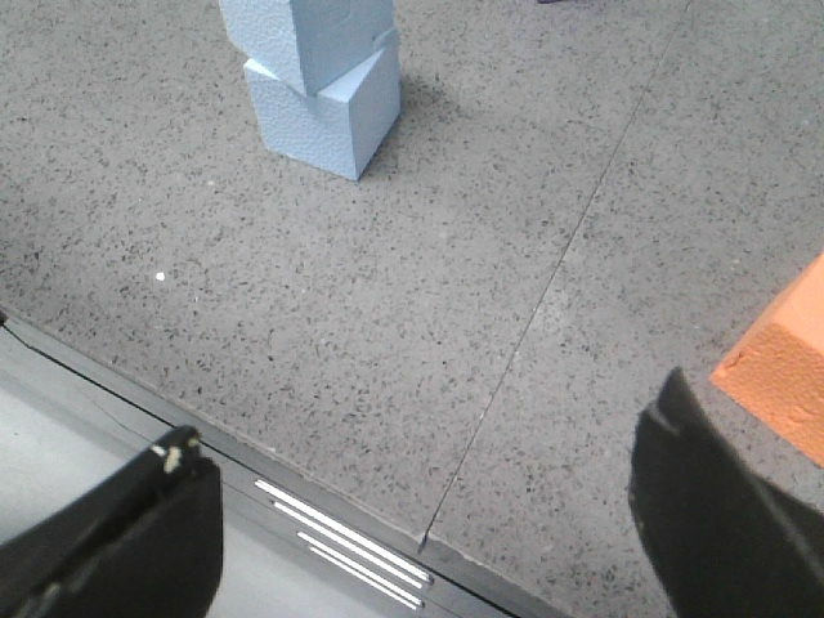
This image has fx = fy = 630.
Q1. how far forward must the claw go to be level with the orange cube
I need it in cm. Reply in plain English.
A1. The forward distance from the fingertips along the gripper's pointing direction to the orange cube is 14.1 cm.

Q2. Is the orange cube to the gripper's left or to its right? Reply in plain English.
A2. In the photo, the orange cube is found to the right of the gripper.

